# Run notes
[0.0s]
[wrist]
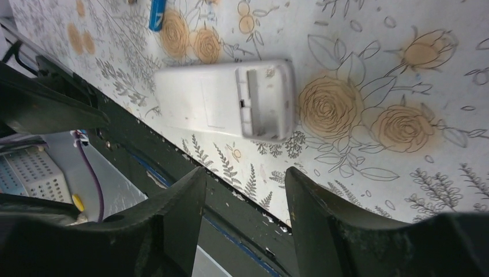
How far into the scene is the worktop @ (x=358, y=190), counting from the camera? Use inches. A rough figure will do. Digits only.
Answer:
6
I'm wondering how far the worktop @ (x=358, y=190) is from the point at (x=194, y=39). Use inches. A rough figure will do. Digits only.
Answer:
7
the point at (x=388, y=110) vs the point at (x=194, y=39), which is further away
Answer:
point at (x=194, y=39)
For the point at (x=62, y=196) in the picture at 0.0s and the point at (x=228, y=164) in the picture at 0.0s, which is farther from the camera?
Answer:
point at (x=62, y=196) in the picture at 0.0s
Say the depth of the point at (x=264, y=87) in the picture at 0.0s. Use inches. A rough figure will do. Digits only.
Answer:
6
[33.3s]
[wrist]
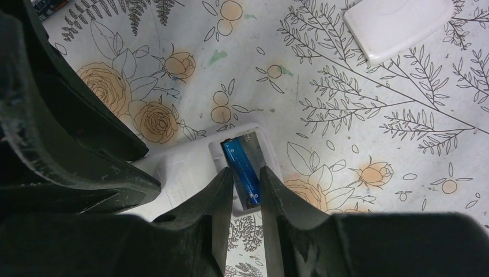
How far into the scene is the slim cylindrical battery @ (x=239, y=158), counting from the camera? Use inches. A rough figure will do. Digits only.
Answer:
6
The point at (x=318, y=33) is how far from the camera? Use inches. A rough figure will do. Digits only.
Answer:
6
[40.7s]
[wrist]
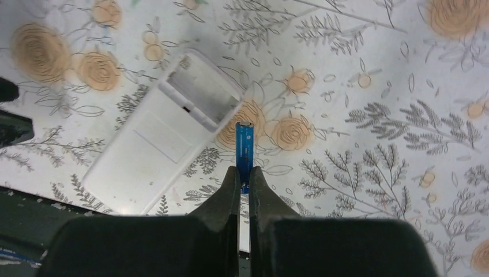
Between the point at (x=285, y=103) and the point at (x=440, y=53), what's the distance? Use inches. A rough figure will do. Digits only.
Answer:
4
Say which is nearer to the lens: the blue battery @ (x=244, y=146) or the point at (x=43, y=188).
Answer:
blue battery @ (x=244, y=146)
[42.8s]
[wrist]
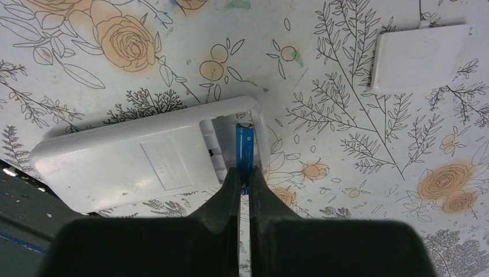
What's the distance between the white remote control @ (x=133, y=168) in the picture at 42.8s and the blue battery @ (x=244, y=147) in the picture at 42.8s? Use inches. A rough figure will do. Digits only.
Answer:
3
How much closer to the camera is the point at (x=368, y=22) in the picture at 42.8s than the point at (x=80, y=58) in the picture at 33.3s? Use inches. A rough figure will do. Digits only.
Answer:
1
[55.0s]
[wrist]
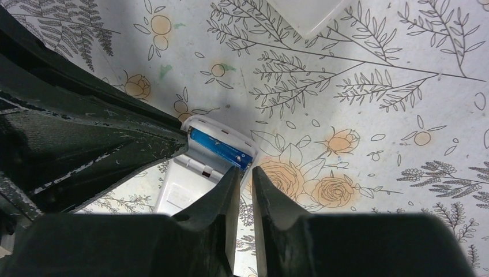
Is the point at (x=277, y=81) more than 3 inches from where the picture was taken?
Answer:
yes
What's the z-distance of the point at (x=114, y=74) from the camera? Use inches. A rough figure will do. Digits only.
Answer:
7
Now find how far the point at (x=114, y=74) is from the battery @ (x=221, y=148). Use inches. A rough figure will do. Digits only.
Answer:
3
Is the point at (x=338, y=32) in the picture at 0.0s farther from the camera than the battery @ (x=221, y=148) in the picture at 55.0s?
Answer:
no
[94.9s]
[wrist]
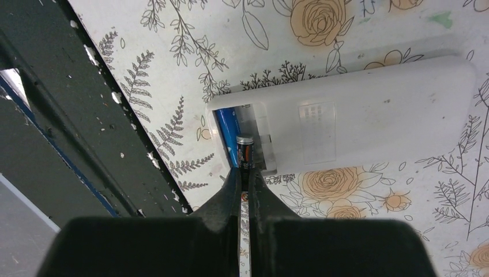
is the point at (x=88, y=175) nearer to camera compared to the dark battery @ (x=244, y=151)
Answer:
no
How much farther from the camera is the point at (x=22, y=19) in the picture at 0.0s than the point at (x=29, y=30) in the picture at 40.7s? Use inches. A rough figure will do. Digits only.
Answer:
11
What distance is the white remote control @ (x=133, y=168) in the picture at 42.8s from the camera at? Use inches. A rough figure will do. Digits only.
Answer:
6
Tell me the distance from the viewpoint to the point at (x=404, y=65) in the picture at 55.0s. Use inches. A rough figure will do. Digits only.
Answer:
5
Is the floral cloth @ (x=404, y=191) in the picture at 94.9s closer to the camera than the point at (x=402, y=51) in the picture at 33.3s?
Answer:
no
